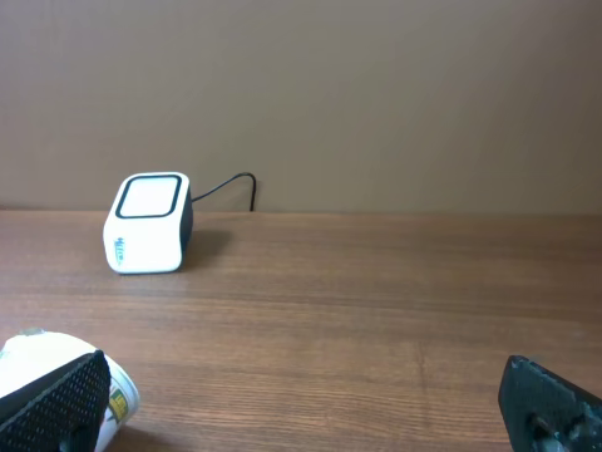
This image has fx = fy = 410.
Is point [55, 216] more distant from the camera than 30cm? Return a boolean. true
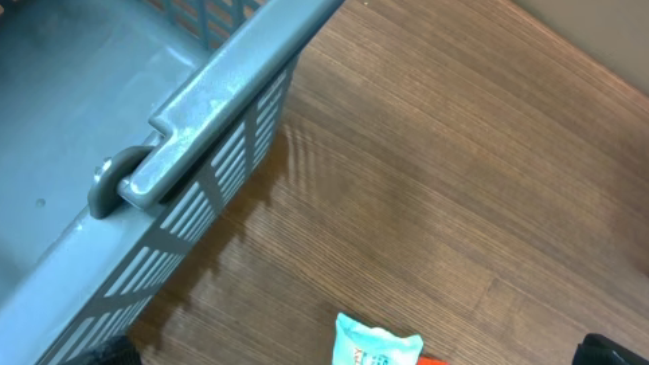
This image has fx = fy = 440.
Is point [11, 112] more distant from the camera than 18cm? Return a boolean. true
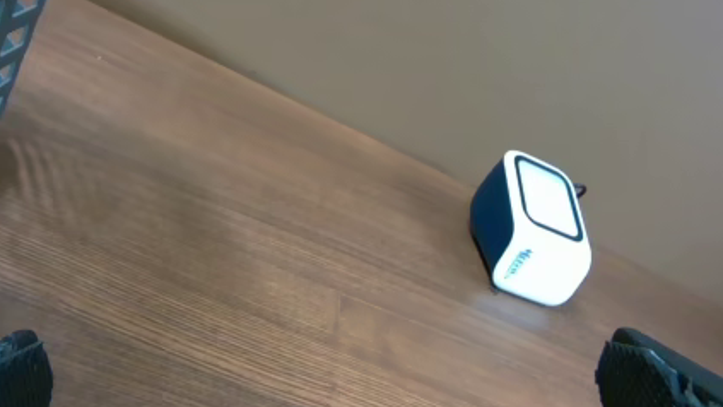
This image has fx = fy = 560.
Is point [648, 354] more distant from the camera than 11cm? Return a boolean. false
